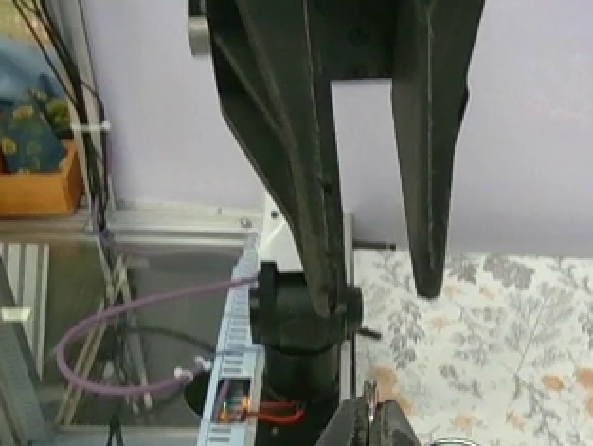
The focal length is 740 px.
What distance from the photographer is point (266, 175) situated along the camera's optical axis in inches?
8.13

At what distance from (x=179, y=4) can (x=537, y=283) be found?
47.8 centimetres

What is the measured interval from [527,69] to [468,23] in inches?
26.86

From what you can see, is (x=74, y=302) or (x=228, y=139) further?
(x=228, y=139)

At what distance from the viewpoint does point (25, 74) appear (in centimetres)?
102.7

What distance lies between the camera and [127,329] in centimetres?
74.5

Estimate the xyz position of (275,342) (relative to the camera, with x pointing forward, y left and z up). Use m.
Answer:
(0.584, 0.016, -0.094)

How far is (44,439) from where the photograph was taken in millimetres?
623

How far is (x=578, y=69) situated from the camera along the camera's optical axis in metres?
0.80

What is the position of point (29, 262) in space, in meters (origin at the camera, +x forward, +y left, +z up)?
(0.838, 0.288, -0.046)

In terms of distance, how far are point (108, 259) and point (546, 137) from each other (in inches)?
20.15

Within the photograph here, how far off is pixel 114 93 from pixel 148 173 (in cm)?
10.2

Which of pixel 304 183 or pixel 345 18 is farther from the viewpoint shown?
pixel 345 18

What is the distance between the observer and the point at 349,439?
4.52 inches

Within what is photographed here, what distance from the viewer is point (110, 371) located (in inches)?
27.33

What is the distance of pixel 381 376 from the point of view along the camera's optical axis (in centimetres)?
68.2

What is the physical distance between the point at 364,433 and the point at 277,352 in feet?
1.66

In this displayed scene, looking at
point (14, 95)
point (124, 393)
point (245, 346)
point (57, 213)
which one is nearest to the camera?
point (124, 393)

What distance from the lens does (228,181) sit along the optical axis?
0.91 m

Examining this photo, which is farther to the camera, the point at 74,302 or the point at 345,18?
the point at 74,302

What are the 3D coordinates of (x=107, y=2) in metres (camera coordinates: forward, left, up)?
(0.804, 0.188, 0.218)

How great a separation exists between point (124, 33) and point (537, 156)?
0.47 metres

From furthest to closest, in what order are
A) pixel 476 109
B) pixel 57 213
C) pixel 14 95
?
pixel 14 95, pixel 57 213, pixel 476 109
